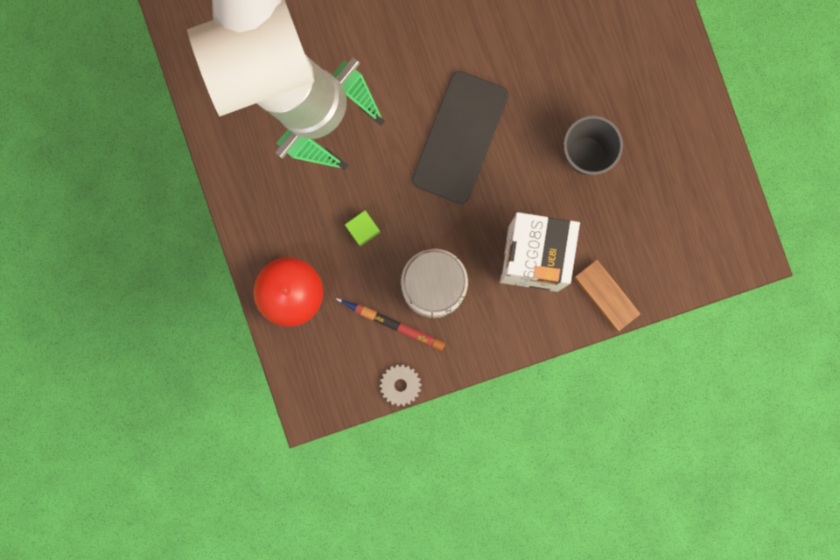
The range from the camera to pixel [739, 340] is 2.96 m.
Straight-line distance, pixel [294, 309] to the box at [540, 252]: 0.32 m.
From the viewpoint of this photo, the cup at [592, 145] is 2.33 m away.
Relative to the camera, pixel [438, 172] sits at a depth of 2.33 m.
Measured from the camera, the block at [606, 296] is 2.30 m away.
